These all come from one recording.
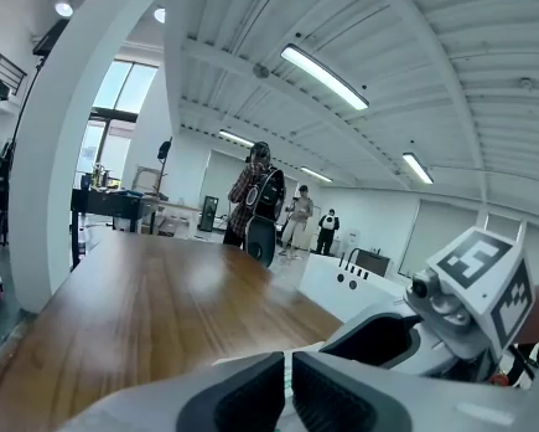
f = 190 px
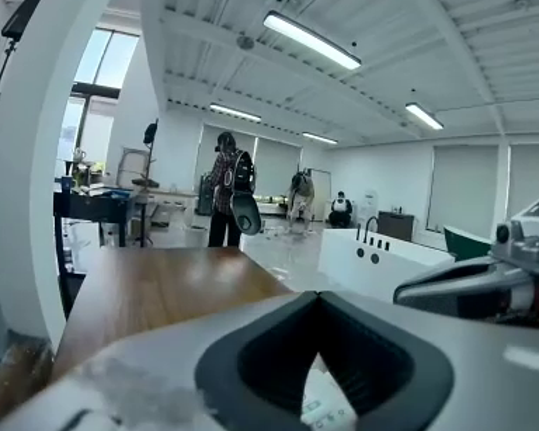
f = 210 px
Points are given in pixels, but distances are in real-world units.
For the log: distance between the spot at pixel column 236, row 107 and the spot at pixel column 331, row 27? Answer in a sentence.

The Euclidean distance from the spot at pixel column 236, row 107 to the spot at pixel column 331, row 27 measures 282.1 cm.

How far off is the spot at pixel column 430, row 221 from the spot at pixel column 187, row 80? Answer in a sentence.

In the real scene, the spot at pixel column 187, row 80 and the spot at pixel column 430, row 221 are separated by 597.1 cm, point to point.

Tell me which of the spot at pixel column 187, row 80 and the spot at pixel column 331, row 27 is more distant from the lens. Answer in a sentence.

Of the pair the spot at pixel column 187, row 80 and the spot at pixel column 331, row 27, the one farther out is the spot at pixel column 187, row 80.

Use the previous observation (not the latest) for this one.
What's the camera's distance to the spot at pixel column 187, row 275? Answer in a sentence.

The spot at pixel column 187, row 275 has a depth from the camera of 46.5 cm.

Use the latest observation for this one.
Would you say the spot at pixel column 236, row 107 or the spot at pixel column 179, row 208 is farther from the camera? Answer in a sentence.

Between the spot at pixel column 236, row 107 and the spot at pixel column 179, row 208, the greater distance from the camera belongs to the spot at pixel column 179, row 208.

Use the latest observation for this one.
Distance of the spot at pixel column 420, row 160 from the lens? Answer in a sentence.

The estimated depth of the spot at pixel column 420, row 160 from the camera is 391.2 cm.

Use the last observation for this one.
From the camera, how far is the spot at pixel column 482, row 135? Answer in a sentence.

The z-distance from the camera to the spot at pixel column 482, row 135 is 274.8 cm.

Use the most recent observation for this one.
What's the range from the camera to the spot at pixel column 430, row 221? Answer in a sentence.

The estimated depth of the spot at pixel column 430, row 221 from the camera is 393.8 cm.

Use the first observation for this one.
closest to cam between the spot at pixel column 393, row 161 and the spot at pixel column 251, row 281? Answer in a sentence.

Between the spot at pixel column 251, row 281 and the spot at pixel column 393, row 161, the nearer to the camera turns out to be the spot at pixel column 251, row 281.

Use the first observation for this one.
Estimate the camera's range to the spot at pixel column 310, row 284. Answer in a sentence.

Looking through the camera, the spot at pixel column 310, row 284 is about 251.7 cm away.

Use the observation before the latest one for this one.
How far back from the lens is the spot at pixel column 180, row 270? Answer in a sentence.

The distance from the camera to the spot at pixel column 180, row 270 is 48.2 cm.

